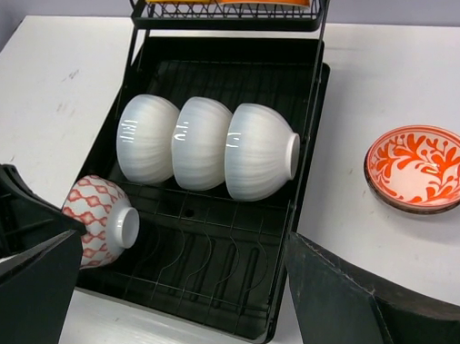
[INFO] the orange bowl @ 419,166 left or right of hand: Right.
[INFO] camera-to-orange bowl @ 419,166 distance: 45.7cm.
